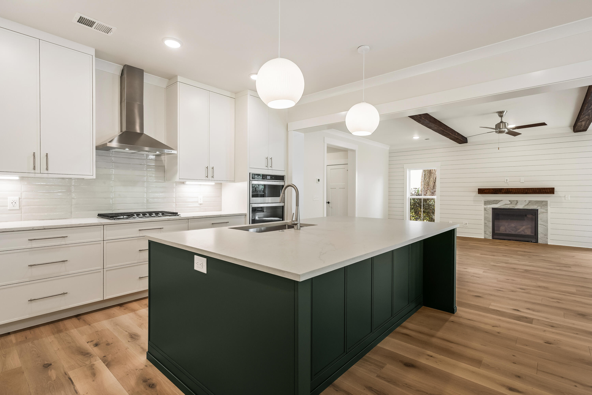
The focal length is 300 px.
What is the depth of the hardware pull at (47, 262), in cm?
265.2
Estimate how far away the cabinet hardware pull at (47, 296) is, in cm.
265.6
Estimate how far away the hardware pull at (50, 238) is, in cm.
265.0
